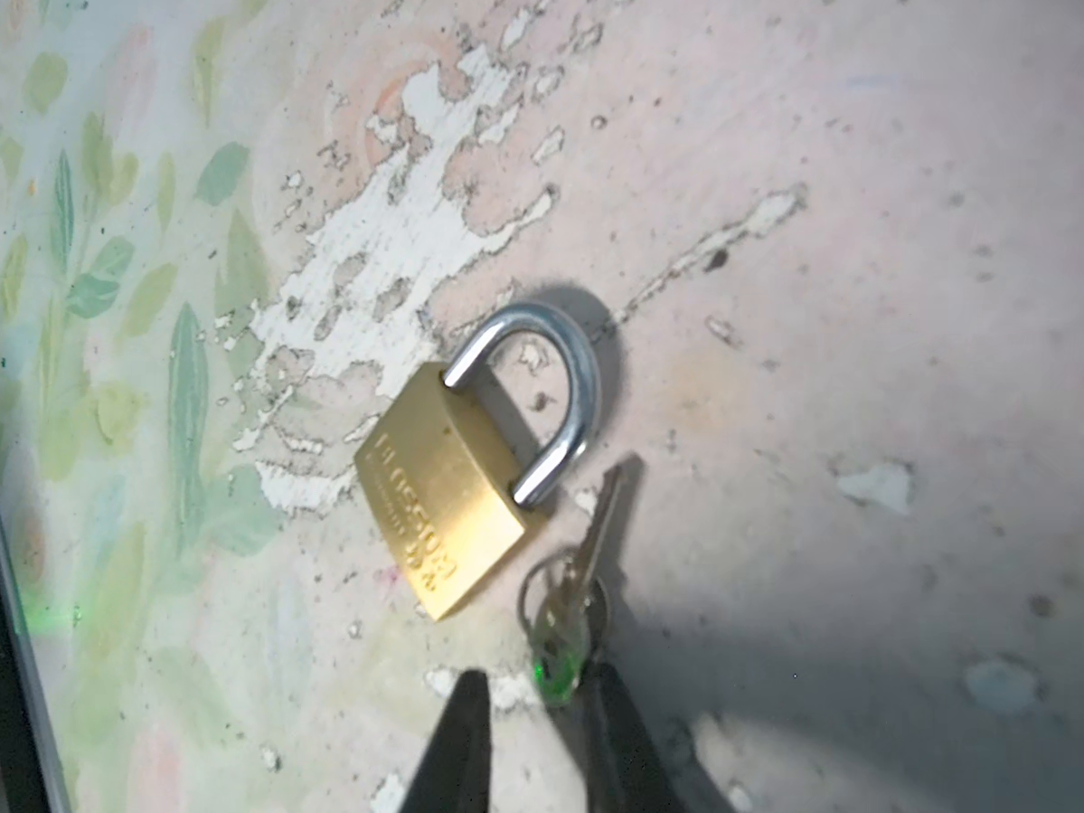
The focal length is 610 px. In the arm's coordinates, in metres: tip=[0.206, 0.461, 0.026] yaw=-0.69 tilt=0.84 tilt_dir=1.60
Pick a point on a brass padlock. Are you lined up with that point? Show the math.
Brass padlock: at (445, 498)
Spot straight below the gripper: (545, 687)
Offset right in the picture ≈ -0.015 m
Offset up in the picture ≈ 0.028 m
Picture right, in the arm's axes = (cos(yaw), sin(yaw)) = (cos(-0.69), sin(-0.69)) = (0.771, -0.637)
Picture up, in the arm's axes = (-sin(yaw), cos(yaw)) = (0.637, 0.771)
Move = offset right × picture right + offset up × picture up = -0.015 × (0.771, -0.637) + 0.028 × (0.637, 0.771) = (0.006, 0.031) m
Goal = tip + move = (0.206, 0.461) + (0.006, 0.031) = (0.212, 0.492) m
Length of the move = √(0.006² + 0.031²) = 0.032 m
Lined up (within 0.02 m)? 0.032 ≥ 0.02, so no
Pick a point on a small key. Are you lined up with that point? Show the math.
Small key: at (589, 534)
Spot straight below the gripper: (545, 687)
Offset right in the picture ≈ 0.007 m
Offset up in the picture ≈ 0.023 m
Picture right, in the arm's axes = (cos(yaw), sin(yaw)) = (cos(-0.69), sin(-0.69)) = (0.771, -0.637)
Picture up, in the arm's axes = (-sin(yaw), cos(yaw)) = (0.637, 0.771)
Move = offset right × picture right + offset up × picture up = 0.007 × (0.771, -0.637) + 0.023 × (0.637, 0.771) = (0.020, 0.013) m
Goal = tip + move = (0.206, 0.461) + (0.020, 0.013) = (0.226, 0.474) m
Length of the move = √(0.020² + 0.013²) = 0.024 m
Lined up (within 0.02 m)? 0.024 ≥ 0.02, so no
